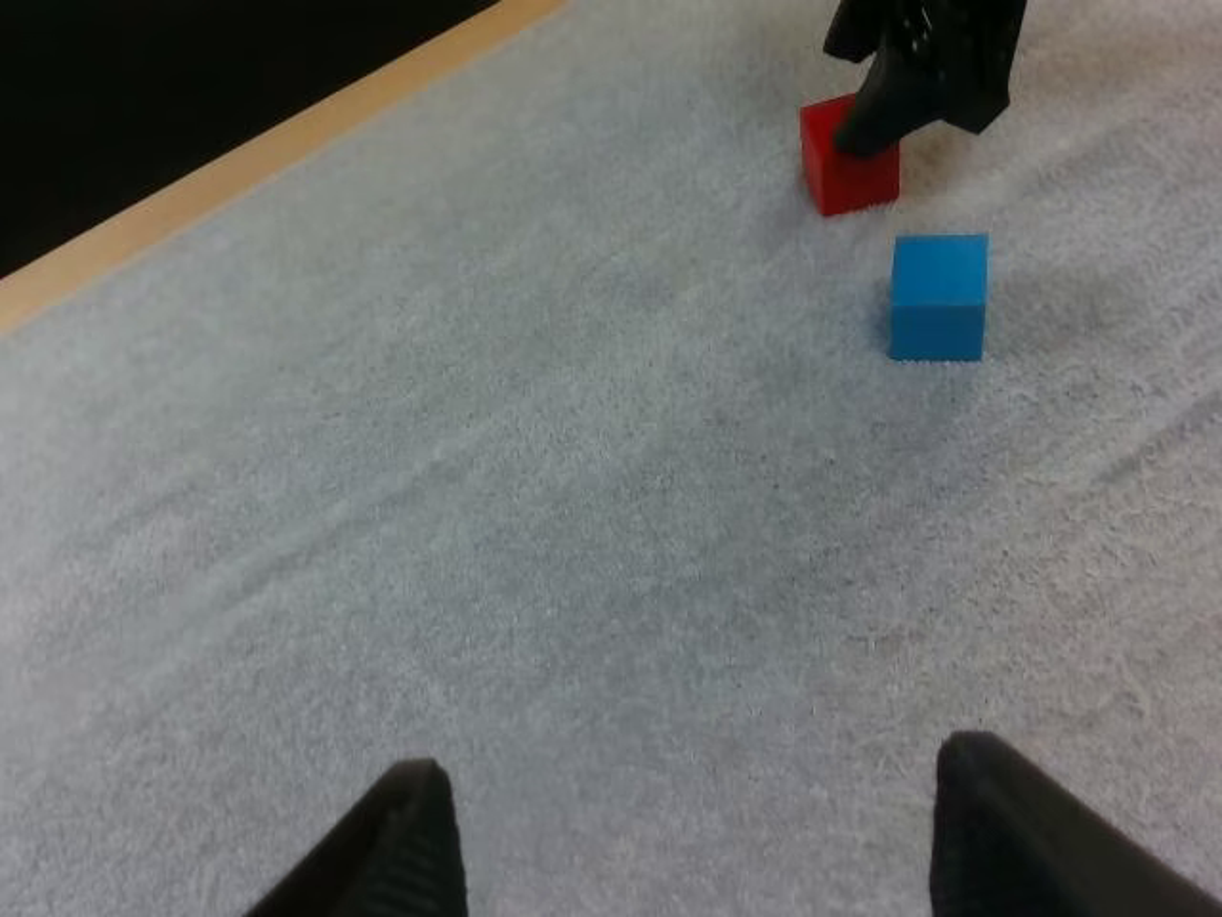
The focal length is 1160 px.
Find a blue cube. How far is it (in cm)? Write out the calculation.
Location: (940, 272)
Edges: (937, 360), (941, 236)
Size in pixels = √((941 - 937)² + (360 - 236)²) = 124 px
True size ≈ 5.4 cm
Distance from the camera = focal length · true size / size in pixels = 1160 · 5.4 / 124 = 50.5 cm
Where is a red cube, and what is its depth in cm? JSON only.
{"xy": [846, 182], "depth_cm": 56.8}
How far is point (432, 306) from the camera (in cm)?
60.5
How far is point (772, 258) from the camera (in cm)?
57.8
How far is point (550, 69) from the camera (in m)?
0.69
